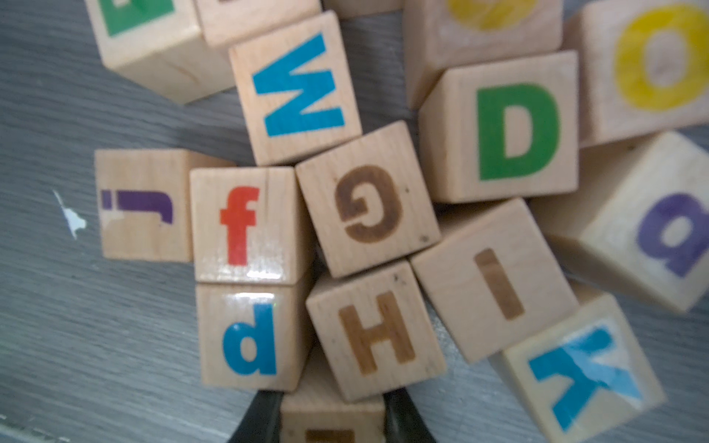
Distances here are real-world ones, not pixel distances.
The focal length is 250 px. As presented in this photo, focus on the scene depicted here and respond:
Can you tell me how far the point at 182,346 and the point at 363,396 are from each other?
83 millimetres

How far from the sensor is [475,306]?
58 millimetres

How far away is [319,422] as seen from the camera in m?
0.066

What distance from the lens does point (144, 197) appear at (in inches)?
2.63

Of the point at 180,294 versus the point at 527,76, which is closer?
the point at 527,76

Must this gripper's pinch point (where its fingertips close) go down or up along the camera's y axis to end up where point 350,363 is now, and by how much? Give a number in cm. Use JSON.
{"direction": "up", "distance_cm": 1.7}

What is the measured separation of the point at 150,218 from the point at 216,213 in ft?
0.066

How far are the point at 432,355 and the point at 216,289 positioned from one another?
0.189 feet

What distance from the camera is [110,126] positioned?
97mm

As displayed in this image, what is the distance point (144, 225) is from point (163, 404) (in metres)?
0.087

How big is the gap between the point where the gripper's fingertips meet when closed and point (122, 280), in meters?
0.098

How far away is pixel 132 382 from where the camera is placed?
0.356 feet

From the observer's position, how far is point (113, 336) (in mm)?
107

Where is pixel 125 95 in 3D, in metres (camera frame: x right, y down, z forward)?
(-0.084, -0.046, 0.094)

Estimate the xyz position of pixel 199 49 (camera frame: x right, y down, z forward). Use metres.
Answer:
(-0.039, -0.043, 0.066)

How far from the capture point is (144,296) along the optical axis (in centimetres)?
10.3

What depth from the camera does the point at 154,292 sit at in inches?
4.03

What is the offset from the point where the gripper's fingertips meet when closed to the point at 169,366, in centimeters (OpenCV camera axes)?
(-7.5, 0.6, 1.0)

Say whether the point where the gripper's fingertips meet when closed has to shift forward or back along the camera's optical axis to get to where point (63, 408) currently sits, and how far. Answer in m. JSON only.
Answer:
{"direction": "forward", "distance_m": 0.019}

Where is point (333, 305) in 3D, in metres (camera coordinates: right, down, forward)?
(-0.003, 0.019, 0.062)

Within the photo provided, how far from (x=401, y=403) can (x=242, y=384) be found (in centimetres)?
4.4

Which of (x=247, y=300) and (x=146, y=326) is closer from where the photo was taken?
(x=247, y=300)

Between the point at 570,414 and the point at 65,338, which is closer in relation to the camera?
the point at 570,414

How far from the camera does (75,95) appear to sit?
0.317 feet

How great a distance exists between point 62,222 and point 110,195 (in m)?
0.066
